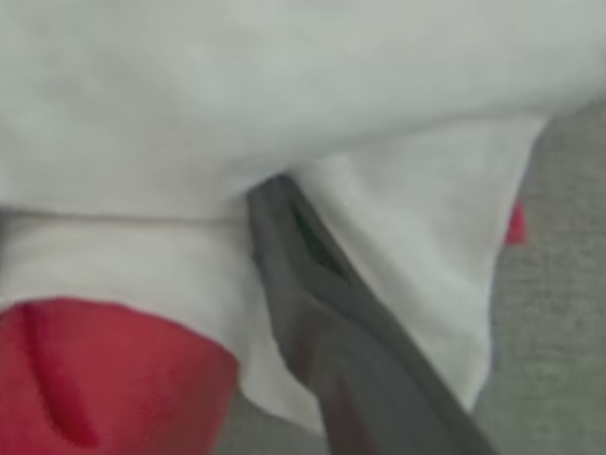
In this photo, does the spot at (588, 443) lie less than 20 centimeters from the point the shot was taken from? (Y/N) Y.
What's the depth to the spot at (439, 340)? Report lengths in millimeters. About 102 millimeters.
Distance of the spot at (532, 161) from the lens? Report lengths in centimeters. About 10.5 centimeters.
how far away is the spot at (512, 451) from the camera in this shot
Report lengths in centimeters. About 11.1 centimeters.
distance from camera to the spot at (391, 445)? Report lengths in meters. About 0.072 meters.
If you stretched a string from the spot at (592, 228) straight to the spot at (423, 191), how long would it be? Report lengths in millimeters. About 26 millimeters.
